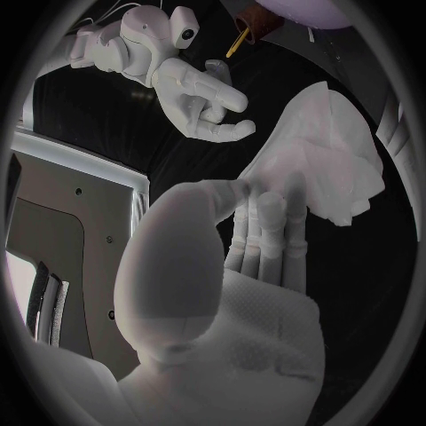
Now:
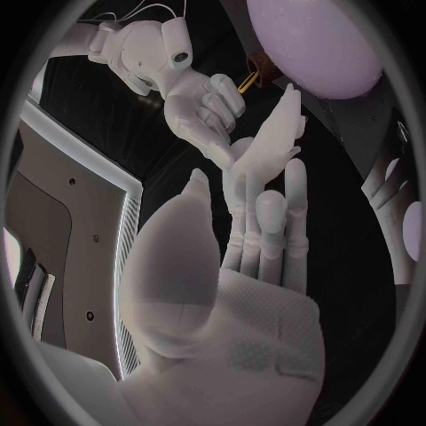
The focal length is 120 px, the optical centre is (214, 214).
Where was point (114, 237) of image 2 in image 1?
[127, 234]
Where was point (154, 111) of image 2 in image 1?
[149, 103]
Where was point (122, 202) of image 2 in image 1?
[131, 199]
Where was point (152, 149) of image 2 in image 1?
[153, 140]
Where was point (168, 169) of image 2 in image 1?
[171, 156]
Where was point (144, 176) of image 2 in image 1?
[148, 169]
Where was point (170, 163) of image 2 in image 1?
[173, 150]
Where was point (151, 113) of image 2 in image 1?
[146, 105]
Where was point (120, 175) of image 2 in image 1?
[125, 174]
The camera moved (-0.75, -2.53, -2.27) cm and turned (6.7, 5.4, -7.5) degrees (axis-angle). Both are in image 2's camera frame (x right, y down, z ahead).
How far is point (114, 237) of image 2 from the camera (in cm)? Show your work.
Same point in image 1: (127, 234)
Lens distortion: too large to triangulate
Depth by eye ≈ 99.7 cm
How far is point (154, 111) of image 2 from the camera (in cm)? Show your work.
Same point in image 1: (149, 103)
Lens distortion: too large to triangulate
Depth by eye ≈ 84.0 cm
